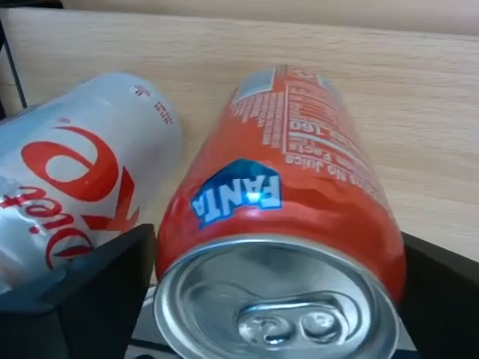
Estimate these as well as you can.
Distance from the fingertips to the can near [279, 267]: 45 mm.
